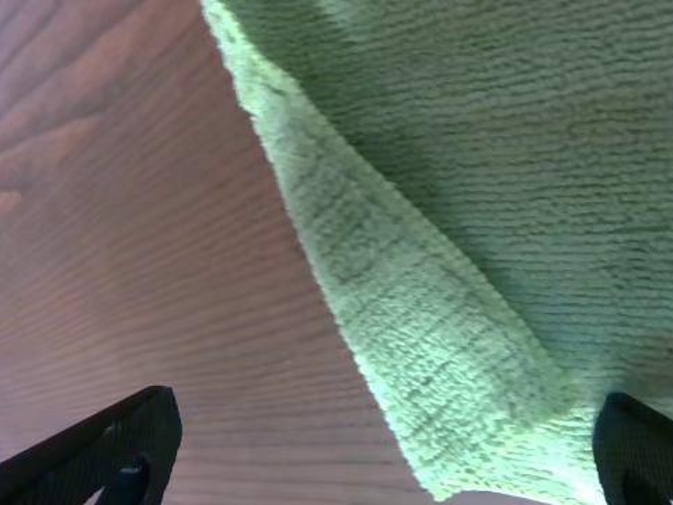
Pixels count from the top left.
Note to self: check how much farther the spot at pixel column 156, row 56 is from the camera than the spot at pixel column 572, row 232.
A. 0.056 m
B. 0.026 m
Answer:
A
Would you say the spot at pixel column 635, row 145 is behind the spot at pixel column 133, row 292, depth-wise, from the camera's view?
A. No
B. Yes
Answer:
A
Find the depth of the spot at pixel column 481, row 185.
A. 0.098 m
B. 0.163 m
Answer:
A
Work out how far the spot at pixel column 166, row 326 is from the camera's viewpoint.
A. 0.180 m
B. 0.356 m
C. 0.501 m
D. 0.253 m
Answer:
A
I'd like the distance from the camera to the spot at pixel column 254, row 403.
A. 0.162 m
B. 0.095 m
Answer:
A
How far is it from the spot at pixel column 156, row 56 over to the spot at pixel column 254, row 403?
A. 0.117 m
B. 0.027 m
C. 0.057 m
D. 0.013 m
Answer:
A
